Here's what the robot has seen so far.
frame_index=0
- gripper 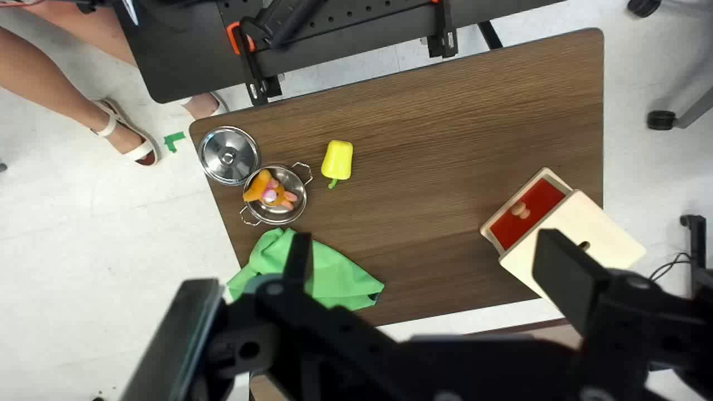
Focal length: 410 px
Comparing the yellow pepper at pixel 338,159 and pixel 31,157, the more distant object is pixel 31,157.
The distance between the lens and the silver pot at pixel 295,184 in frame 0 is 0.66 m.
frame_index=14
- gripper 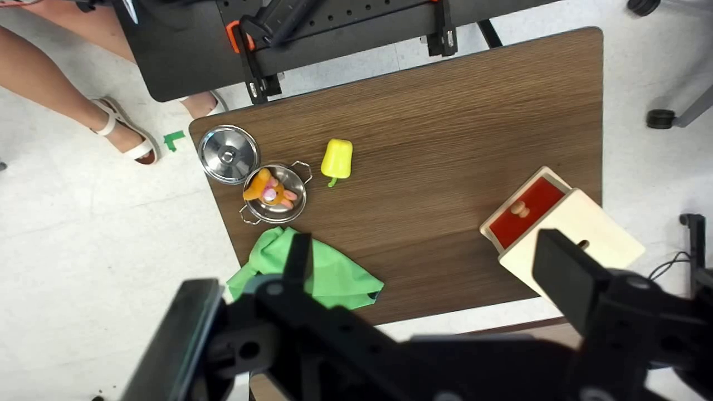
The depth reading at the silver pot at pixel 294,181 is 0.66 m.
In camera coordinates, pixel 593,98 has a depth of 0.60 m.
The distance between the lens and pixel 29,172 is 1.42 m.
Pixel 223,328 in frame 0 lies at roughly 0.11 m from the camera.
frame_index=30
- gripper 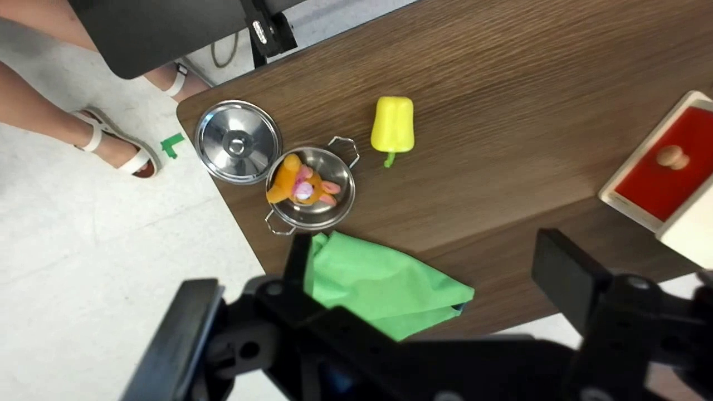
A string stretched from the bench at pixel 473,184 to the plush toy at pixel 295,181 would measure 0.21 m.
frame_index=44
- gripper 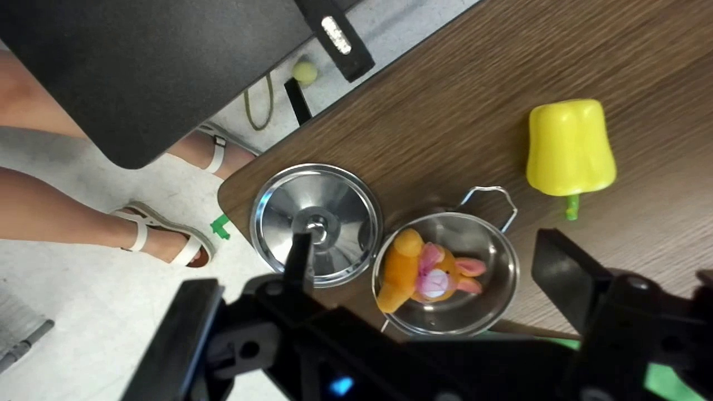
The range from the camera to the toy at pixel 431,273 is 0.27 m.
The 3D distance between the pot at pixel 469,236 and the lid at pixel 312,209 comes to 0.11 m.
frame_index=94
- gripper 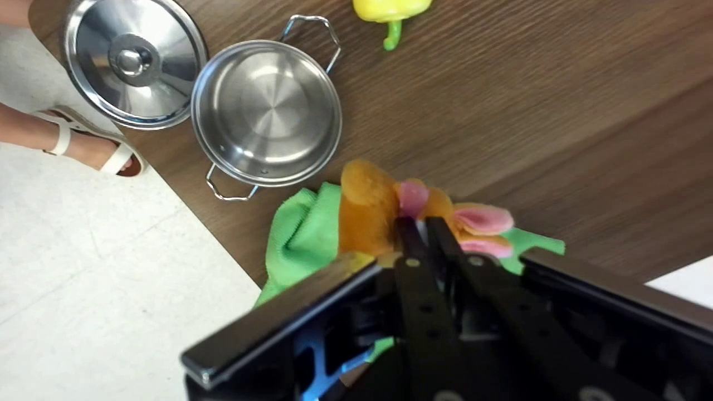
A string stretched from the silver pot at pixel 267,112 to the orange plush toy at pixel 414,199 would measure 0.17 m.
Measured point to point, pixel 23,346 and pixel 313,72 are 1.65 m apart.
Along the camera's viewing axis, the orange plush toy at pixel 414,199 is 0.17 m out.
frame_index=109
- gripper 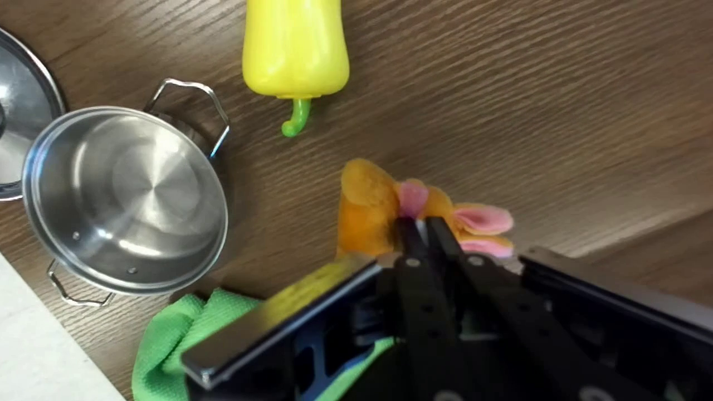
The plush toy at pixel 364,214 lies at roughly 0.17 m from the camera.
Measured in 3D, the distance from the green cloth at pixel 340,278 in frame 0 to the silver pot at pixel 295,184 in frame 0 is 0.18 m.
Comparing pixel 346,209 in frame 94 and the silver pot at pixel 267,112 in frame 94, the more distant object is the silver pot at pixel 267,112 in frame 94.
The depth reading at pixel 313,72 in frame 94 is 0.27 m.
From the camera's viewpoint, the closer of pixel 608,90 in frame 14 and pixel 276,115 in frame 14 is pixel 276,115 in frame 14.
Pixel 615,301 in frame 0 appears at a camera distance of 0.10 m.
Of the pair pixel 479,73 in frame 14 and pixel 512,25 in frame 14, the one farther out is pixel 512,25 in frame 14.
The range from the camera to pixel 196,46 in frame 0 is 0.58 m.
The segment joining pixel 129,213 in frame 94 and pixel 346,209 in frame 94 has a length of 1.16 m.
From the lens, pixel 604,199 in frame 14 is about 1.41 m away.
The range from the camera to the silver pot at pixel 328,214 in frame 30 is 0.50 m.
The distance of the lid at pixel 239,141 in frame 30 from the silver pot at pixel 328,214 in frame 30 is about 0.13 m.
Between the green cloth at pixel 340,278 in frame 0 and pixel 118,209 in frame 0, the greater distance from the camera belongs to pixel 118,209 in frame 0.
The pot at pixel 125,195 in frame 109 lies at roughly 0.23 m from the camera.
